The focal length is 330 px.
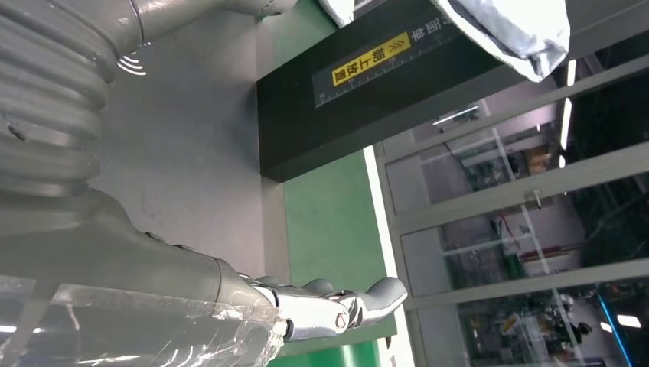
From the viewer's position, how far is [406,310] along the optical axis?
177.2cm
